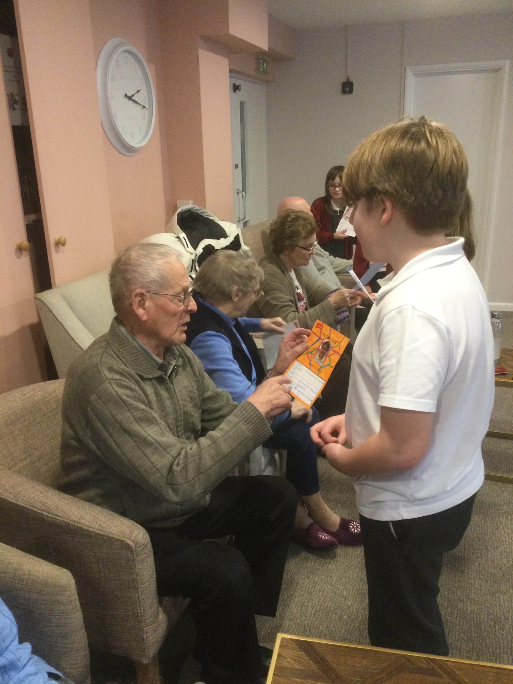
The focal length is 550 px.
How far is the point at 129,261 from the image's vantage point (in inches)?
53.2

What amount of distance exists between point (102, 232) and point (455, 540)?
1.91m

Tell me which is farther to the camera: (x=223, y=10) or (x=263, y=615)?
(x=223, y=10)

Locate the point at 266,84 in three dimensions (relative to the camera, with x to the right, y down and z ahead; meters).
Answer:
(0.09, -2.45, 5.23)

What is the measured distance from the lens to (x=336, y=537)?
2.03 metres

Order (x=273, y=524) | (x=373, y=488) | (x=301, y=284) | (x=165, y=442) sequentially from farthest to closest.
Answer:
(x=301, y=284), (x=273, y=524), (x=165, y=442), (x=373, y=488)

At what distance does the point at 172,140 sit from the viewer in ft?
11.3

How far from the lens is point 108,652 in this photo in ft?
4.22

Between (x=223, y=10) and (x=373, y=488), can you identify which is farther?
(x=223, y=10)

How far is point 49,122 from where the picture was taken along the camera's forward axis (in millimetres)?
2010

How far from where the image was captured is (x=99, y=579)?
3.91 ft

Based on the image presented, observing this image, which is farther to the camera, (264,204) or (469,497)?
(264,204)

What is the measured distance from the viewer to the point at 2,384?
1.99 metres

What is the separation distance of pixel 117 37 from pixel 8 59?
1.03 metres

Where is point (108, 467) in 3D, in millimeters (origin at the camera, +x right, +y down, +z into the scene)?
(-353, 300, 1305)

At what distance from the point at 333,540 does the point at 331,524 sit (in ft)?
0.18

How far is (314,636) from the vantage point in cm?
164

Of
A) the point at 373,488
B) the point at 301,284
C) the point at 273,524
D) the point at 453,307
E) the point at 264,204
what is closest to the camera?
the point at 453,307

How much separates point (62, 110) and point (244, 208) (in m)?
2.94

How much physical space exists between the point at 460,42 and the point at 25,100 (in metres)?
4.08

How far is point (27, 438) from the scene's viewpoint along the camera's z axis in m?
1.43

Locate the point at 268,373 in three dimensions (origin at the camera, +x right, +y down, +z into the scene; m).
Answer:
(0.05, 0.12, 2.15)

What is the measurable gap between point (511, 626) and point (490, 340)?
1.19 metres
